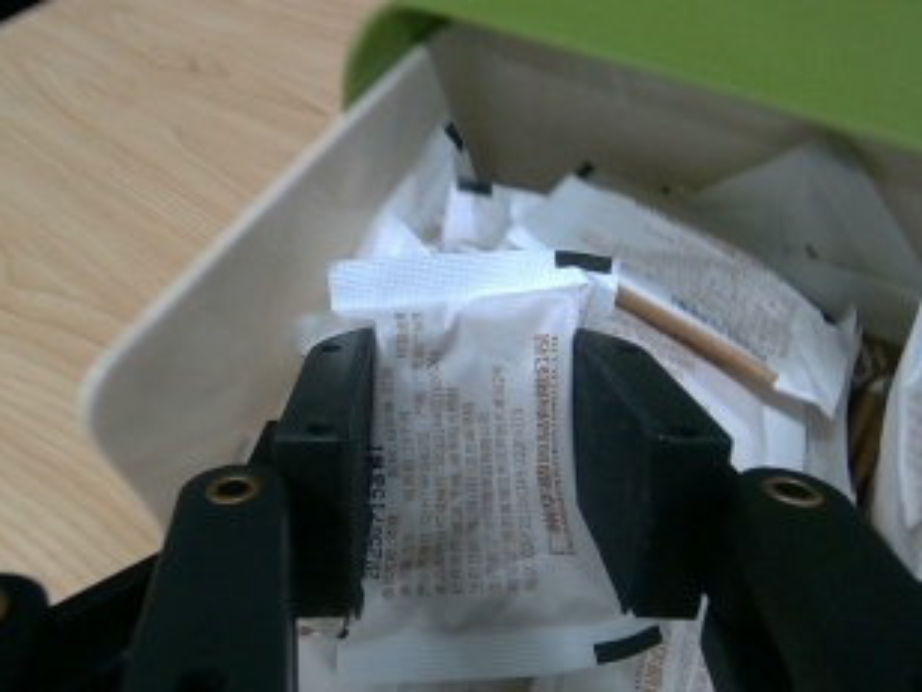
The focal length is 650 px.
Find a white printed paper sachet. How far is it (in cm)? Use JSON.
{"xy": [490, 595], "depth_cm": 8.7}
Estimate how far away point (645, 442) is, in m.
0.070
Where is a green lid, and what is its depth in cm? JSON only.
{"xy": [911, 73], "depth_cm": 11.1}
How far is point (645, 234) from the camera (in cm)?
13.9
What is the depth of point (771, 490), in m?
0.069
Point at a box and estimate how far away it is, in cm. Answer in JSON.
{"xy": [574, 82], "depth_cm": 15.0}
